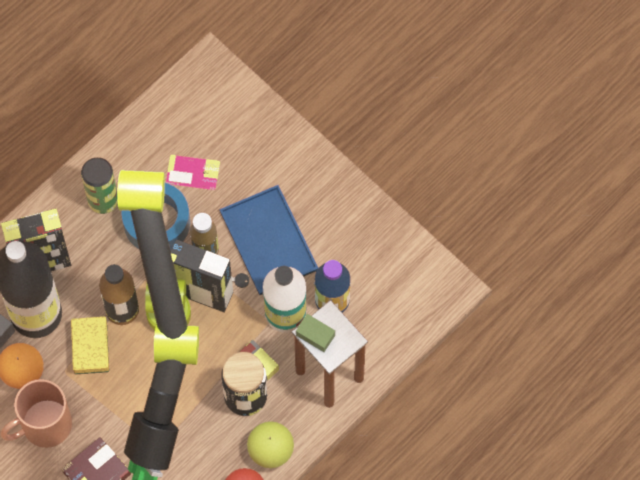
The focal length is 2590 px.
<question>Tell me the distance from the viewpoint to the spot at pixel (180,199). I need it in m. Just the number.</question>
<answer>4.38</answer>
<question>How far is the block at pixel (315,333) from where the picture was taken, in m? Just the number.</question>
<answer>4.10</answer>
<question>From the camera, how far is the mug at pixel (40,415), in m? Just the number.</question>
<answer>4.29</answer>
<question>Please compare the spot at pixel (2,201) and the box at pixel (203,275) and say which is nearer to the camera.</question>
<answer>box at pixel (203,275)</answer>
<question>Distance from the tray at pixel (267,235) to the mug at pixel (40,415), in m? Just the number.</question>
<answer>0.49</answer>
